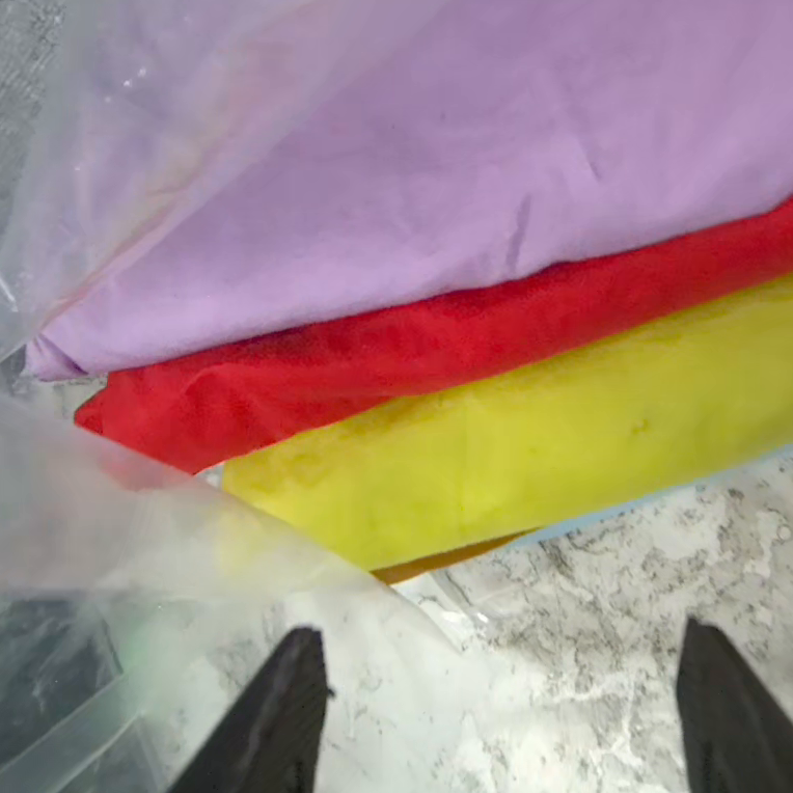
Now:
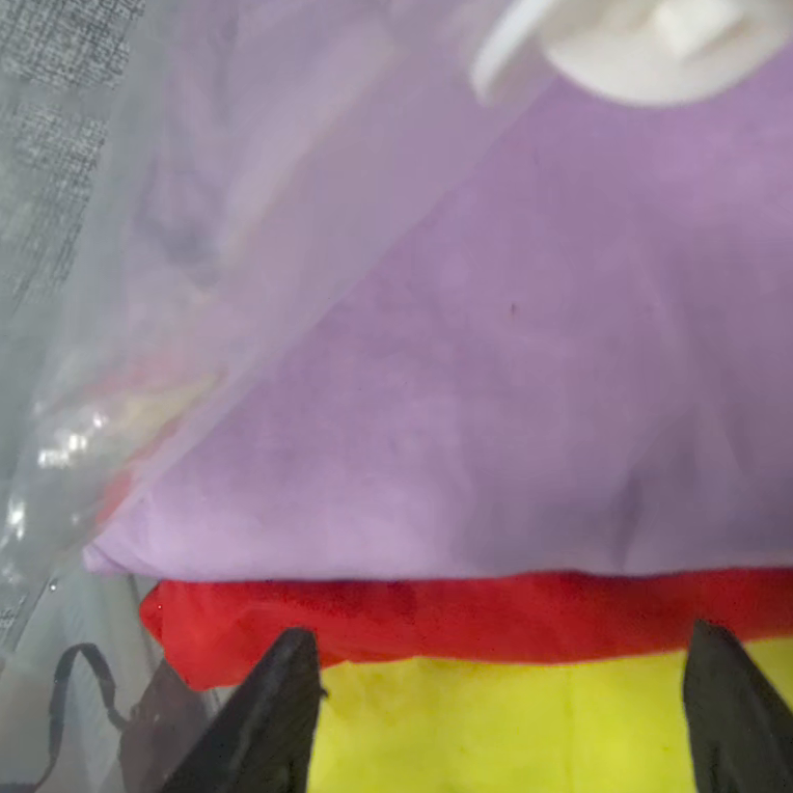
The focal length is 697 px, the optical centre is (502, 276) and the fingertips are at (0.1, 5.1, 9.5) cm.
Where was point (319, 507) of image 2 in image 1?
[281, 262]
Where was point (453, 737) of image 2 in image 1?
[369, 484]
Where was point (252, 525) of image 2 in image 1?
[217, 286]
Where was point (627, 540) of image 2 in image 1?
[517, 248]
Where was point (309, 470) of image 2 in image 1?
[271, 242]
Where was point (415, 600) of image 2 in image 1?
[348, 340]
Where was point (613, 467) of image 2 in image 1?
[512, 197]
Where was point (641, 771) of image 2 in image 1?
[513, 478]
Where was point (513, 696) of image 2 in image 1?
[417, 438]
